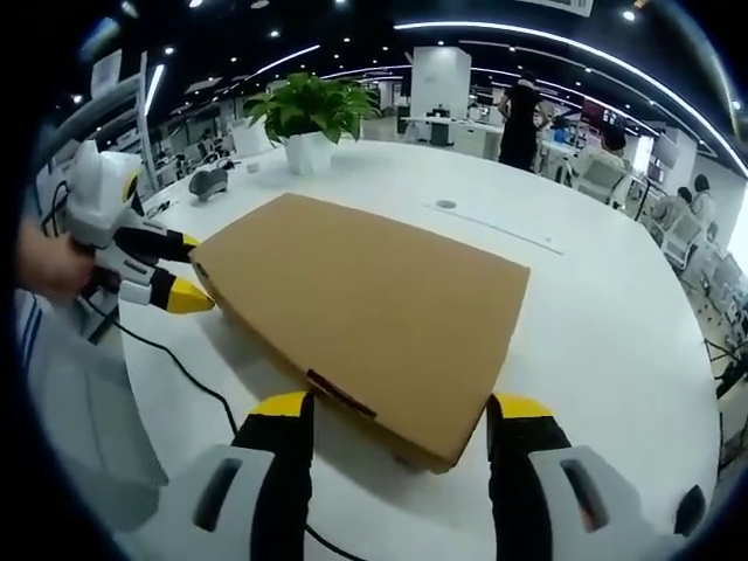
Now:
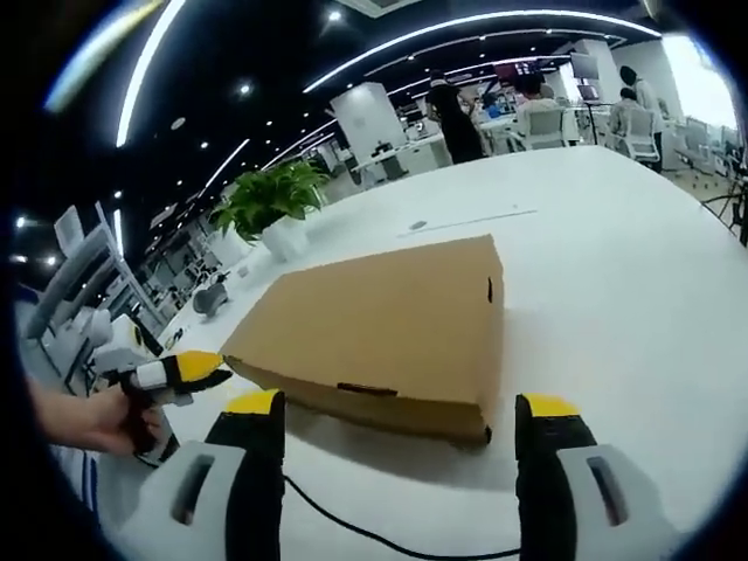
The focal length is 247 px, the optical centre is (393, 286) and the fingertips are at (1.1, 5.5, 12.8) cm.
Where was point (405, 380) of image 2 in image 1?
[384, 399]
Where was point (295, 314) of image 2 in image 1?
[285, 248]
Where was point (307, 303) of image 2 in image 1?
[305, 241]
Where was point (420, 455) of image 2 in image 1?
[362, 452]
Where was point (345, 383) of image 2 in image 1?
[317, 374]
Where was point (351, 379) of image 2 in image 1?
[325, 373]
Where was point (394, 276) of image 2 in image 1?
[414, 261]
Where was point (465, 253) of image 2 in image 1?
[500, 276]
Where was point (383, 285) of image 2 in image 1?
[399, 266]
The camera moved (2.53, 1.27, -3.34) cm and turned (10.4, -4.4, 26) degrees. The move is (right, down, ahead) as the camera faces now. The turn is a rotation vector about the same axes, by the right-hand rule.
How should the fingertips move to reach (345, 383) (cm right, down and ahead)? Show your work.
Same point in image 1: (317, 374)
Lens distortion: small
Corrected for the turn = (317, 374) rotated by (-10.4, 4.4, -26) degrees = (391, 449)
Disparity in y = 449 - 383 = 66 px
Pixels from centre = 449 - 286 = 163 px
Depth = (focal length · move down - pixels from centre · move ahead) / disparity = (247 · 1.27 - 163 · (-3.34)) / 66 = (313.69 - (-544.42)) / 66 = 858.11 / 66 = 13.0 cm
Right of the camera ≈ -2.7 cm
Down from the camera ≈ 5.5 cm
Offset = (right, down, depth) - fingertips = (-2.7, 5.5, 13.0) - (1.1, 5.5, 12.8) = (-3.8, 0.0, 0.2) cm
Is that point where the fingertips would close? maybe
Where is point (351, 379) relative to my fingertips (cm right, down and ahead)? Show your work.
Same point in image 1: (325, 373)
Lens distortion: small
Corrected for the turn = (325, 373) rotated by (-10.4, 4.4, -26) degrees = (398, 444)
Disparity in y = 444 - 379 = 65 px
Pixels from centre = 444 - 286 = 158 px
Depth = (focal length · move down - pixels from centre · move ahead) / disparity = (247 · 1.27 - 158 · (-3.34)) / 65 = (313.69 - (-527.72)) / 65 = 841.41 / 65 = 12.9 cm
Right of the camera ≈ -2.4 cm
Down from the camera ≈ 5.2 cm
Offset = (right, down, depth) - fingertips = (-2.4, 5.2, 12.9) - (1.1, 5.5, 12.8) = (-3.5, -0.3, 0.1) cm
Is that point where the fingertips would close? maybe
